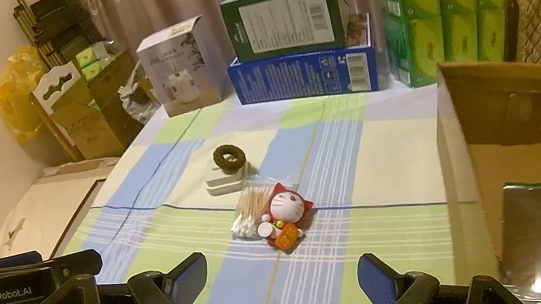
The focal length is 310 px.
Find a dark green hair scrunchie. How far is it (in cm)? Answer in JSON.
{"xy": [228, 159], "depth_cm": 45.9}
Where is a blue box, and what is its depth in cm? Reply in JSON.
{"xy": [304, 75], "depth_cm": 54.3}
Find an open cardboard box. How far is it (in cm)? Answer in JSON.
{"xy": [508, 129], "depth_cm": 34.1}
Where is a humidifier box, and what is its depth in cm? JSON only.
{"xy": [177, 80], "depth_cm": 61.2}
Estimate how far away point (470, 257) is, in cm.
20.5
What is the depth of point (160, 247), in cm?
40.7
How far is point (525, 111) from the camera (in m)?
0.313
